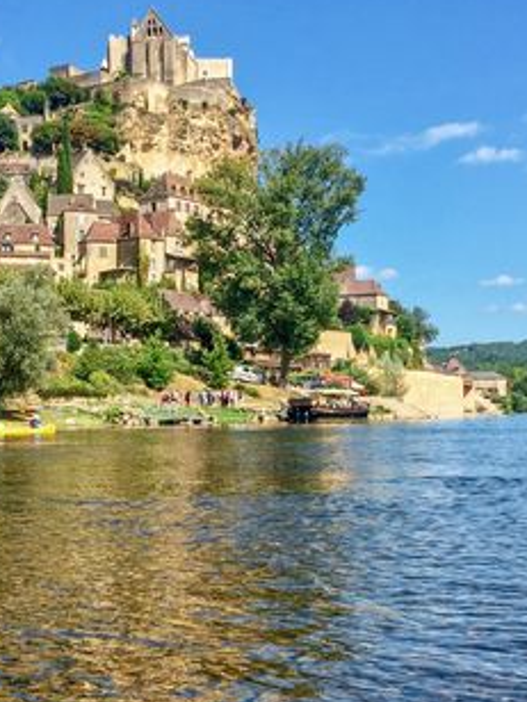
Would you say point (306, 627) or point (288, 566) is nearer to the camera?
point (306, 627)

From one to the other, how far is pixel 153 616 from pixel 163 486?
63.9 ft

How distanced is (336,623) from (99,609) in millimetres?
3243

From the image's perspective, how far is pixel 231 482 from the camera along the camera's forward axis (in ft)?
116

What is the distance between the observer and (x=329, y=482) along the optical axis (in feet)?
119

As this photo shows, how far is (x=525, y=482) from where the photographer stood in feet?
128

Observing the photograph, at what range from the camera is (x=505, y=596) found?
50.5 feet

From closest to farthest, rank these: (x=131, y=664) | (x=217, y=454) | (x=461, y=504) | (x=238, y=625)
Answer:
(x=131, y=664)
(x=238, y=625)
(x=461, y=504)
(x=217, y=454)

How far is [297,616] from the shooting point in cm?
1379

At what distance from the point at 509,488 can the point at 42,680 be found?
27.4 meters

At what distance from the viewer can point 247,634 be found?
12.7 m

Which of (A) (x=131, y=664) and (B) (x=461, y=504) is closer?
(A) (x=131, y=664)

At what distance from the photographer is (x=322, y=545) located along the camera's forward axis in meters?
20.6

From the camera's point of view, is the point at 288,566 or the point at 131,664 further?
the point at 288,566

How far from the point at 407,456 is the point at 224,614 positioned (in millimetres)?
40694

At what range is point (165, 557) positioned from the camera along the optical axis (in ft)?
61.0

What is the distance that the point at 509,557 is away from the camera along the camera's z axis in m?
19.4

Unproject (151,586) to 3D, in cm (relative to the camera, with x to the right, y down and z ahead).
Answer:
(-170, 360, 1569)

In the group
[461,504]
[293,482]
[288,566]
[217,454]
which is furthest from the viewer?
[217,454]

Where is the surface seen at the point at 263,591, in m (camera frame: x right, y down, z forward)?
(0.01, 3.62, 15.54)

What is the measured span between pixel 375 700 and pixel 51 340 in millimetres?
69928

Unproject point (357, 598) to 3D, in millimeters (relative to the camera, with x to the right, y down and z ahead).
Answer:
(1362, 3606, 15147)

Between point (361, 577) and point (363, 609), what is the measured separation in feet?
8.43
